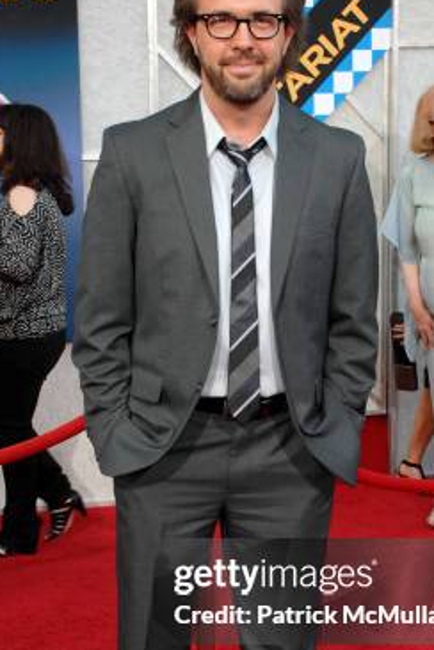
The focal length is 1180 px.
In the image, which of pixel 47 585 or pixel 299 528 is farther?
pixel 47 585

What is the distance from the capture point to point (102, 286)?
2180mm

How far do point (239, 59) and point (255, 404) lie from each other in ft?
2.02

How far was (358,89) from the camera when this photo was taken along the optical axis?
5777mm

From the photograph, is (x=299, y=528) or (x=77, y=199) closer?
(x=299, y=528)

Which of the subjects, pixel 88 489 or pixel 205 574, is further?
pixel 88 489

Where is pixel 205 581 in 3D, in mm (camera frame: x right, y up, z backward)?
(-23, -500, -2279)

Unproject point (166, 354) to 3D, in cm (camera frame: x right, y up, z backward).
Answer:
(-9, -5, -218)

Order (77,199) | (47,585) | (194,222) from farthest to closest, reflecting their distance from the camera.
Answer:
1. (77,199)
2. (47,585)
3. (194,222)

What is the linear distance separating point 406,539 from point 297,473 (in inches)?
99.9

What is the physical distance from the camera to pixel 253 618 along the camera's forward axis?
2.27 meters

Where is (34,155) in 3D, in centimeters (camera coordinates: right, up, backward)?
(-67, 62, -444)

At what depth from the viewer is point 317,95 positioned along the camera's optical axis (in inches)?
230

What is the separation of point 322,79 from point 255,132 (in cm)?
379

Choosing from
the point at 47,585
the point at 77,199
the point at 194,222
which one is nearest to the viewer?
the point at 194,222

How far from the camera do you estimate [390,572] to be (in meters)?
3.78

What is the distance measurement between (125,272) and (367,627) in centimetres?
200

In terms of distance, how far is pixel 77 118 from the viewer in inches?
197

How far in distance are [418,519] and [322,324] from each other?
2.94 m

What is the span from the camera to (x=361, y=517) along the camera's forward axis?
498cm

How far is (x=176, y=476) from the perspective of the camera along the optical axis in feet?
7.27

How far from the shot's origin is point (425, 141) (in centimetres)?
492

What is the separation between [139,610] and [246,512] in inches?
11.1
